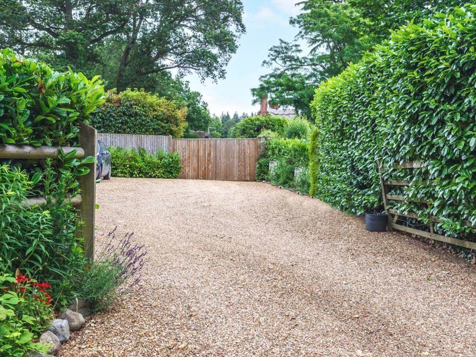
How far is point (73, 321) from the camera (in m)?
2.867
